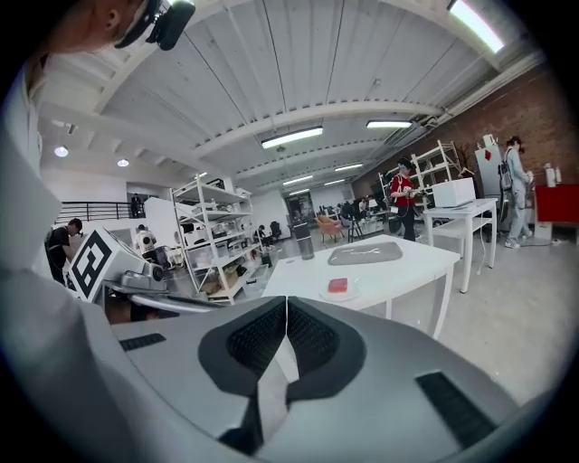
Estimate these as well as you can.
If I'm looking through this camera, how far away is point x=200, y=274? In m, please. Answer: 2.059 metres.
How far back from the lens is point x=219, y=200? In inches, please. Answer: 115.2 inches.
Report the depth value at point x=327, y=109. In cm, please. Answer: 192.8 centimetres.
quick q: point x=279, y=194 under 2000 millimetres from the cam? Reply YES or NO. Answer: NO.
